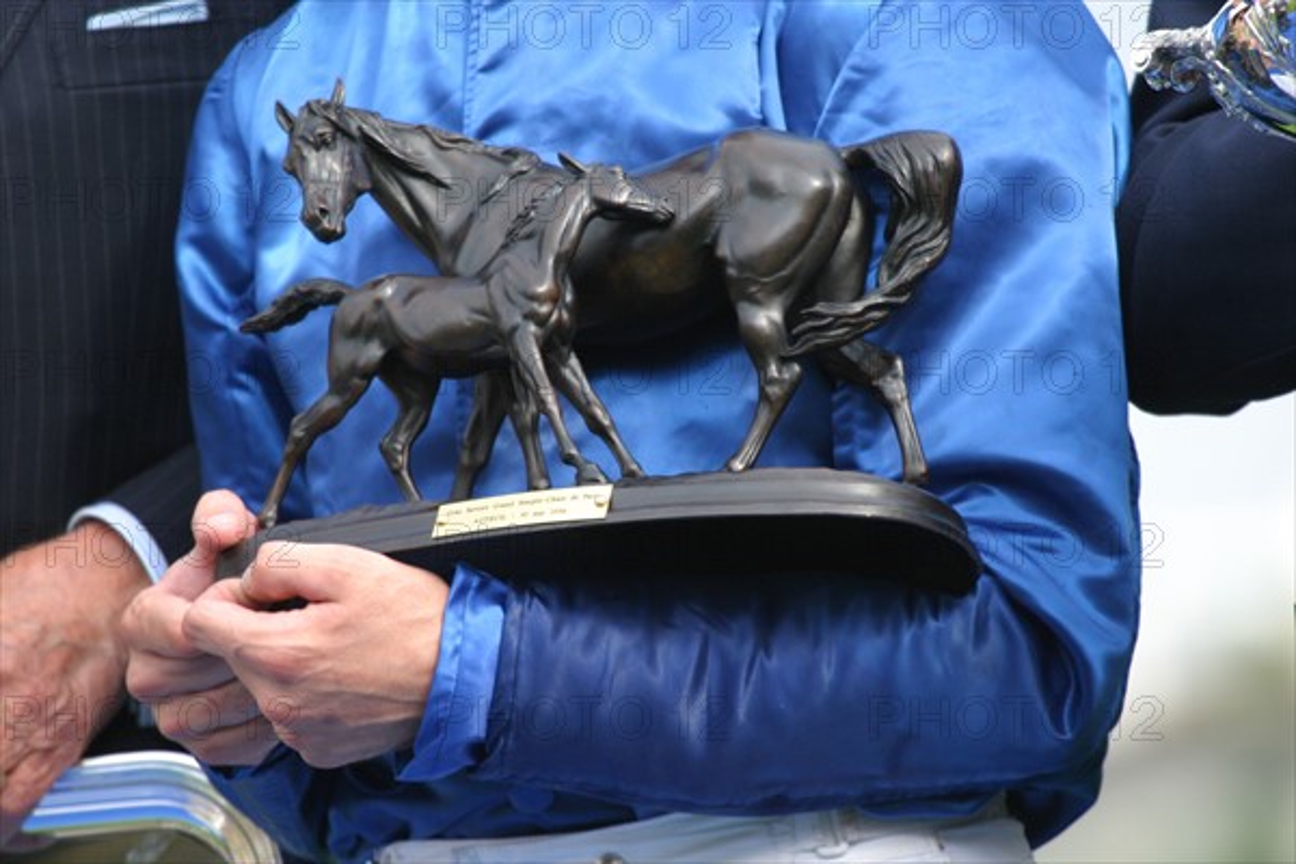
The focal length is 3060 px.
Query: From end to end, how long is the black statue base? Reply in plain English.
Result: The overall length of the black statue base works out to 0.36m.
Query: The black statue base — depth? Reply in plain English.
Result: The black statue base is at a depth of 1.47m.
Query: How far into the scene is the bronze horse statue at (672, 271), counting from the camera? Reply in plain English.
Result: The bronze horse statue at (672, 271) lies at roughly 1.54m from the camera.
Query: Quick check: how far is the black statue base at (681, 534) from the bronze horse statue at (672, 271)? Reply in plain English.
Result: Straight-line distance, the black statue base at (681, 534) to the bronze horse statue at (672, 271): 0.15m.
